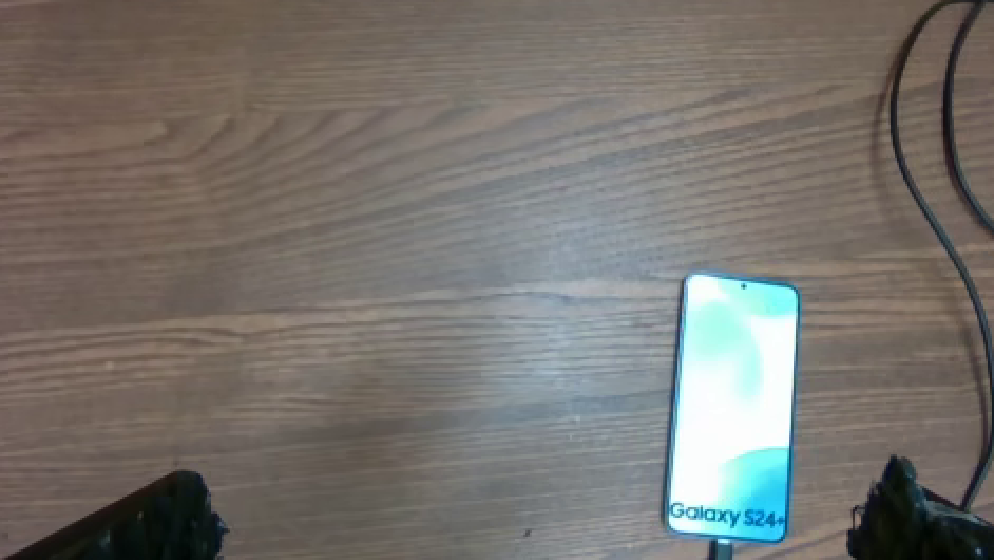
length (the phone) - 0.156 m
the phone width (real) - 0.074 m
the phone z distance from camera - 0.413 m
